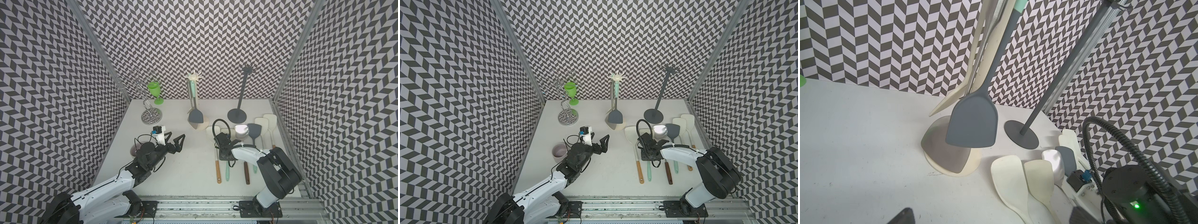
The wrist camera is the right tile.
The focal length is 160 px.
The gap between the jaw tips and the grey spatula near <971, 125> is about 19.0 cm.
